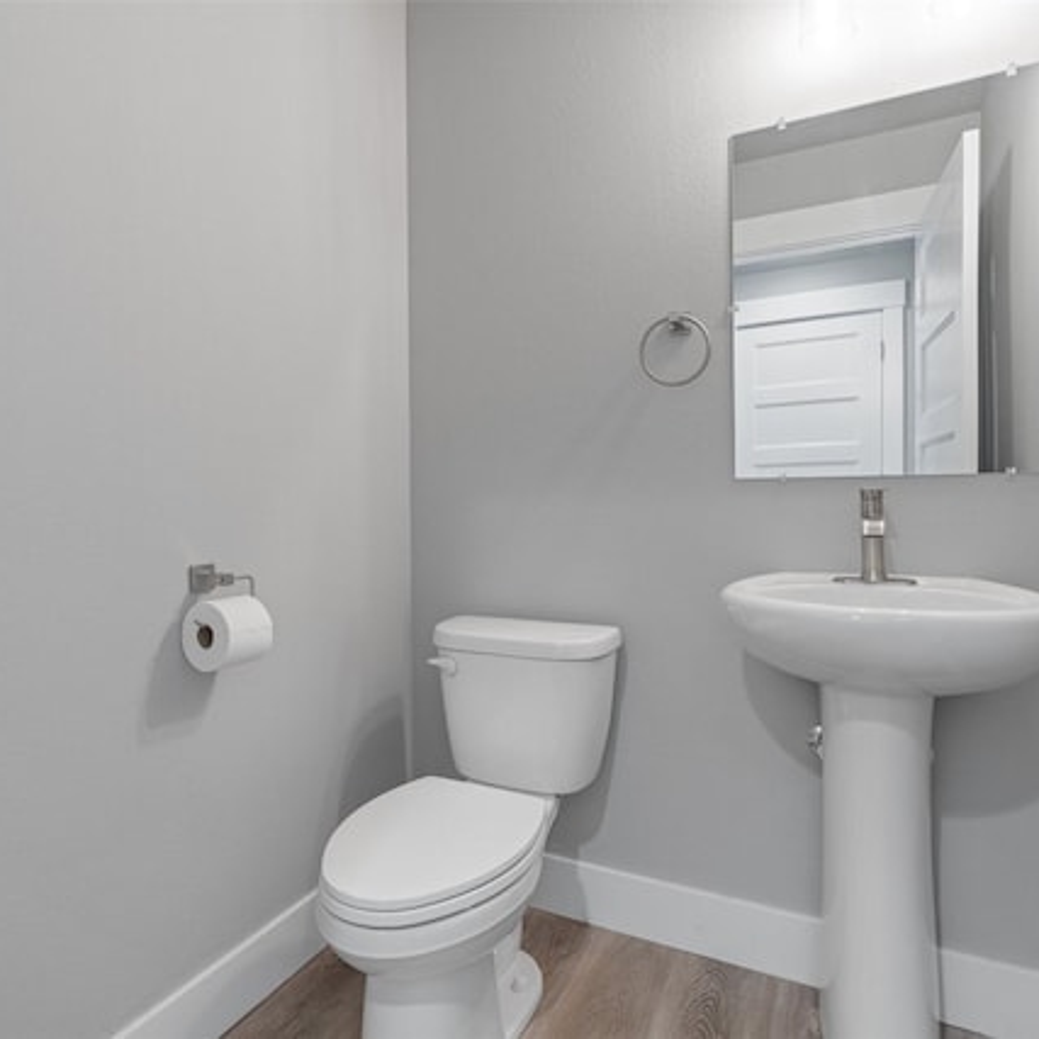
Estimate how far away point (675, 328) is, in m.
1.647
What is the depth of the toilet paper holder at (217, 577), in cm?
135.5
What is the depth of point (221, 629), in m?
1.290
